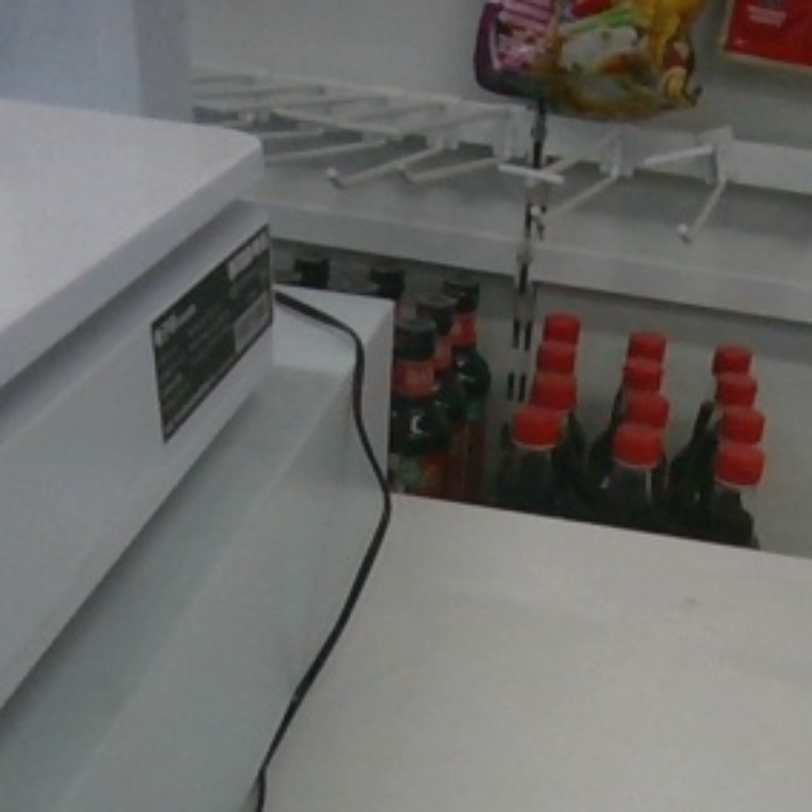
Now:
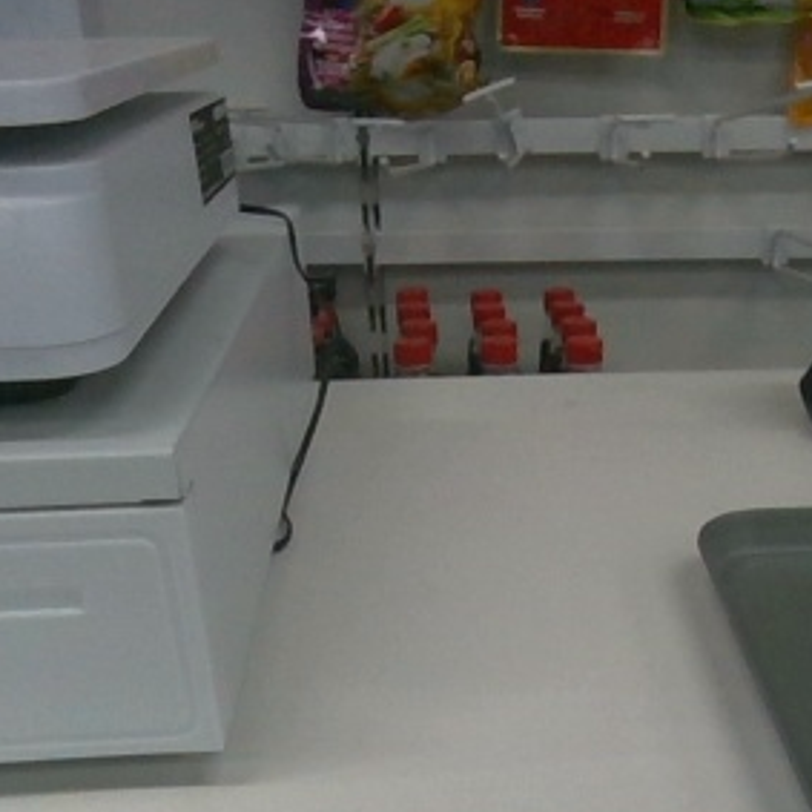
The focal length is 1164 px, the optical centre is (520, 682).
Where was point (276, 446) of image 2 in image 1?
[248, 718]
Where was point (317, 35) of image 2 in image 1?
[505, 5]
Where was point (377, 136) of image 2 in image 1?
[555, 134]
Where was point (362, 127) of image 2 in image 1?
[541, 121]
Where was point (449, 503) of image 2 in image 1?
[481, 787]
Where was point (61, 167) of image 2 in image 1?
out of view
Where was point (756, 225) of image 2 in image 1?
out of view
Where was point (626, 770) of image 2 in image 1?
out of view
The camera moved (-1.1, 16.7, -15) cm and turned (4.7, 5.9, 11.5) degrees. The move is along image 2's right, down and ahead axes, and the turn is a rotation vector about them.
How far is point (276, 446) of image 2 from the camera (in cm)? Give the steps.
Same point in image 1: (248, 718)
Lens distortion: small
Without the rotation = (248, 718) rotated by (-4.7, -5.9, -11.5) degrees = (139, 884)
Shift in y = 884 − 446 = 438 px
Pixels from centre = 884 − 682 = 202 px
Depth = (focal length × move down − pixels from centre × move ahead) / shift = (1164 × 16.7 − 202 × (-15)) / 438 = (19438.8 − (-3030)) / 438 = 22468.8 / 438 = 51.3 cm
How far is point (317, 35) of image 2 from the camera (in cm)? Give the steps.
Same point in image 1: (505, 5)
Lens distortion: small
Without the rotation = (505, 5) rotated by (-4.7, -5.9, -11.5) degrees = (267, 147)
Shift in y = 147 − 35 = 112 px
Pixels from centre = 147 − 682 = -535 px
Depth = (focal length × move down − pixels from centre × move ahead) / shift = (1164 × 16.7 − (-535) × (-15)) / 112 = (19438.8 − 8025) / 112 = 11413.8 / 112 = 101.9 cm
